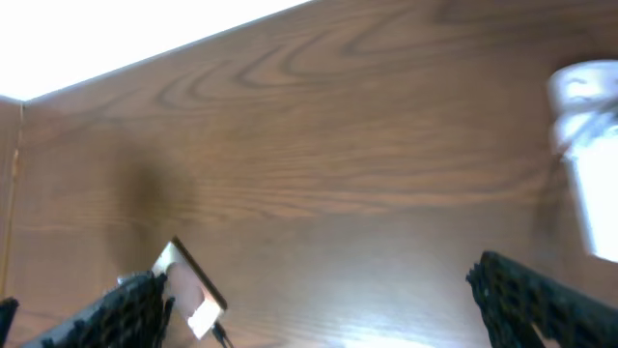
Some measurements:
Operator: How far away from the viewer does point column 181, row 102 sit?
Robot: 60.7 centimeters
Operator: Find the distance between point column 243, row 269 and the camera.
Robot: 50.5 centimeters
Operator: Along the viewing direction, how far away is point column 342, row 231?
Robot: 44.7 centimeters
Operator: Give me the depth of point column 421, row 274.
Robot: 39.9 centimeters
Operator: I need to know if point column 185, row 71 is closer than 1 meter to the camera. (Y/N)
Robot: Y
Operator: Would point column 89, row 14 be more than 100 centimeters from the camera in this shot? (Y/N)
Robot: N
